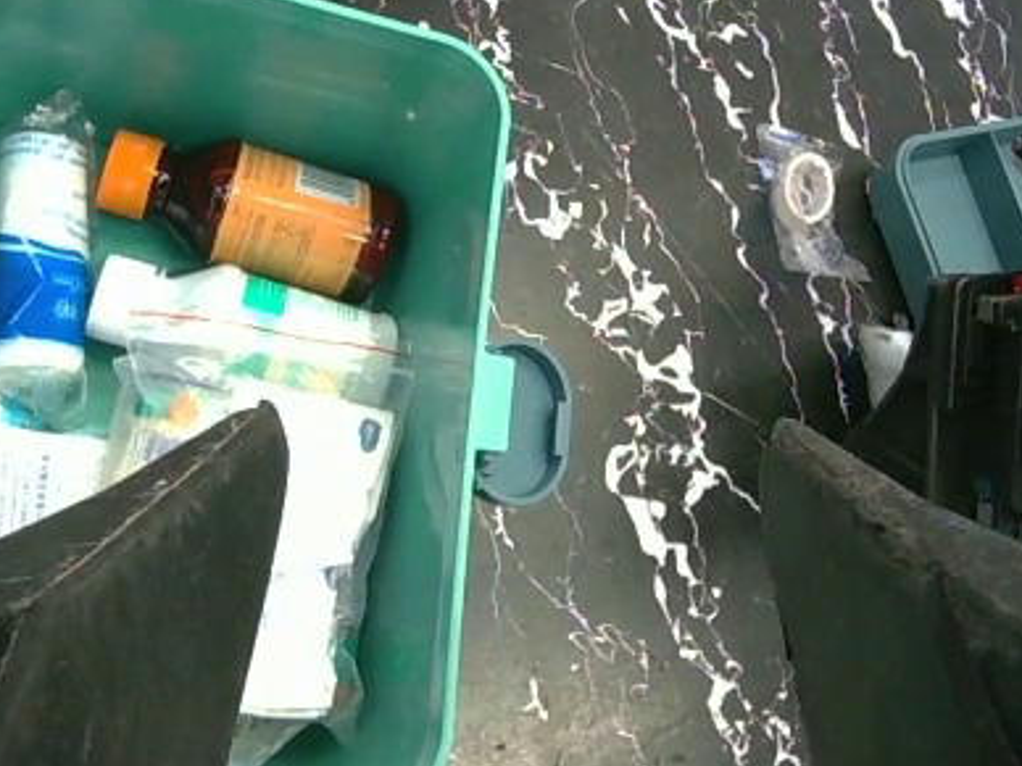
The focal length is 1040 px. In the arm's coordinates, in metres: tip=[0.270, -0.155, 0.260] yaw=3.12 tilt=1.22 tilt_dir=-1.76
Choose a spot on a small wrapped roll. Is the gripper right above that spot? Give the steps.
Small wrapped roll: at (807, 185)
Where the gripper would land: (239, 559)
Gap right in the picture ≈ 0.253 m
Gap up in the picture ≈ 0.187 m
Picture right, in the arm's axes = (cos(yaw), sin(yaw)) = (cos(3.12), sin(3.12)) = (-1.000, 0.022)
Picture up, in the arm's axes = (-sin(yaw), cos(yaw)) = (-0.022, -1.000)
Move = gap right · picture right + gap up · picture up = 0.253 · (-1.000, 0.022) + 0.187 · (-0.022, -1.000) = (-0.257, -0.181) m
New position = tip + move = (0.270, -0.155) + (-0.257, -0.181) = (0.013, -0.336) m
Length of the move = √((-0.257)² + (-0.181)²) = 0.314 m
Lined up (within 0.02 m)? 0.314 ≥ 0.02, so no
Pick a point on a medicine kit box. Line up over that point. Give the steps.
Medicine kit box: at (485, 277)
Where the gripper would land: (239, 559)
Gap right in the picture ≈ 0.041 m
Gap up in the picture ≈ 0.069 m
Picture right, in the arm's axes = (cos(yaw), sin(yaw)) = (cos(3.12), sin(3.12)) = (-1.000, 0.022)
Picture up, in the arm's axes = (-sin(yaw), cos(yaw)) = (-0.022, -1.000)
Move = gap right · picture right + gap up · picture up = 0.041 · (-1.000, 0.022) + 0.069 · (-0.022, -1.000) = (-0.043, -0.068) m
New position = tip + move = (0.270, -0.155) + (-0.043, -0.068) = (0.227, -0.223) m
Length of the move = √((-0.043)² + (-0.068)²) = 0.080 m
Lined up before the move (within 0.02 m)? 0.080 ≥ 0.02, so no
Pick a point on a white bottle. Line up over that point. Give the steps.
White bottle: at (35, 238)
Where the gripper would land: (239, 559)
Gap right in the picture ≈ -0.078 m
Gap up in the picture ≈ 0.093 m
Picture right, in the arm's axes = (cos(yaw), sin(yaw)) = (cos(3.12), sin(3.12)) = (-1.000, 0.022)
Picture up, in the arm's axes = (-sin(yaw), cos(yaw)) = (-0.022, -1.000)
Move = gap right · picture right + gap up · picture up = -0.078 · (-1.000, 0.022) + 0.093 · (-0.022, -1.000) = (0.076, -0.095) m
New position = tip + move = (0.270, -0.155) + (0.076, -0.095) = (0.346, -0.250) m
Length of the move = √(0.076² + (-0.095)²) = 0.122 m
Lined up before the move (within 0.02 m)? 0.122 ≥ 0.02, so no
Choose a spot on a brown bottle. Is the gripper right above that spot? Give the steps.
Brown bottle: at (272, 211)
Where the gripper would land: (239, 559)
Gap right in the picture ≈ -0.006 m, after correcting for the viewing angle (in raw pixels, the point is right of the landing spot)
Gap up in the picture ≈ 0.112 m
Picture right, in the arm's axes = (cos(yaw), sin(yaw)) = (cos(3.12), sin(3.12)) = (-1.000, 0.022)
Picture up, in the arm's axes = (-sin(yaw), cos(yaw)) = (-0.022, -1.000)
Move = gap right · picture right + gap up · picture up = -0.006 · (-1.000, 0.022) + 0.112 · (-0.022, -1.000) = (0.004, -0.112) m
New position = tip + move = (0.270, -0.155) + (0.004, -0.112) = (0.274, -0.267) m
Length of the move = √(0.004² + (-0.112)²) = 0.112 m
Lined up (within 0.02 m)? 0.112 ≥ 0.02, so no
